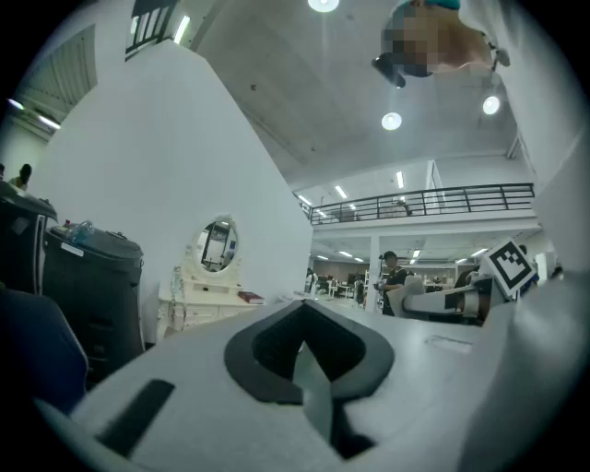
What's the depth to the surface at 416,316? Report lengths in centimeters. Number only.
14.3
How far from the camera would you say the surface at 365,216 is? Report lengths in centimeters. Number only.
395.1
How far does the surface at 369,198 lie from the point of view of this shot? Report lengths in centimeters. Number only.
392.8
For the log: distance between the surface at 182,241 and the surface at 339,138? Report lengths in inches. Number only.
193.4
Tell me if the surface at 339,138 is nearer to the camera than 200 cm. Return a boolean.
False
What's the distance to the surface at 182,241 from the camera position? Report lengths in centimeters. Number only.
108.9
